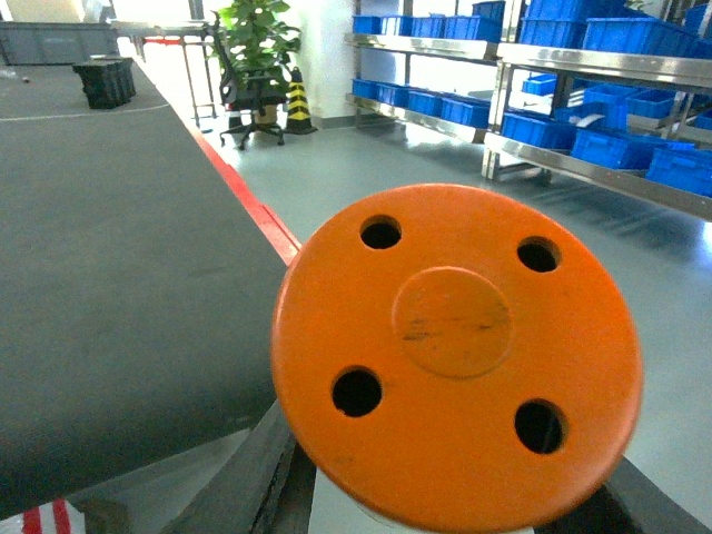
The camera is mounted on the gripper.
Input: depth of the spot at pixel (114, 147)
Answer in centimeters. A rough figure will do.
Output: 107 centimeters
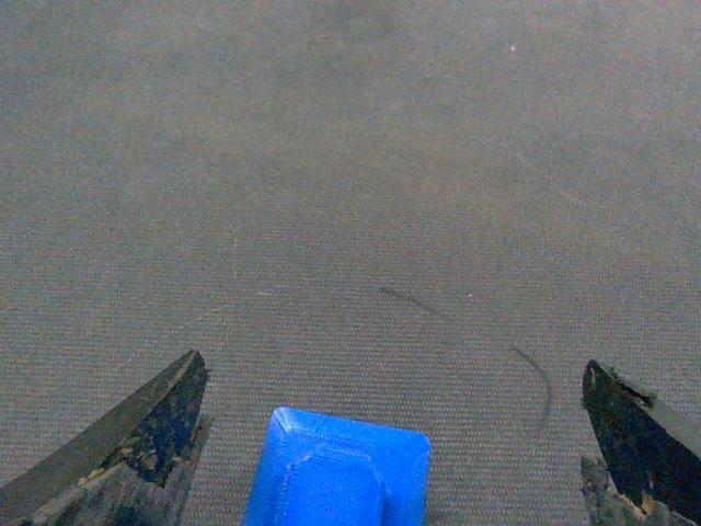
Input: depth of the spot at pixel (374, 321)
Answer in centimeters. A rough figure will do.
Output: 22 centimeters
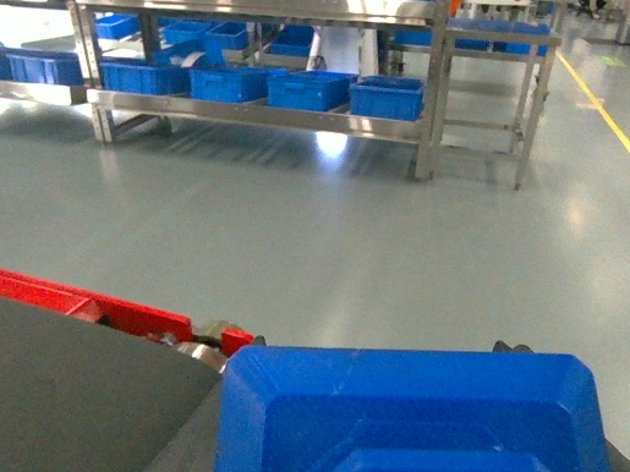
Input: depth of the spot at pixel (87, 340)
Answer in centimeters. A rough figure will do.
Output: 41 centimeters
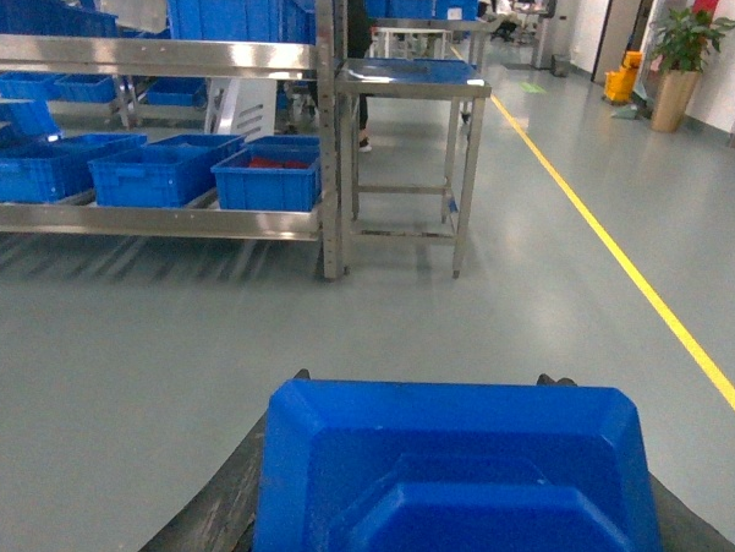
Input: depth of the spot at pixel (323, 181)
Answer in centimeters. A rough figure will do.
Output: 186 centimeters
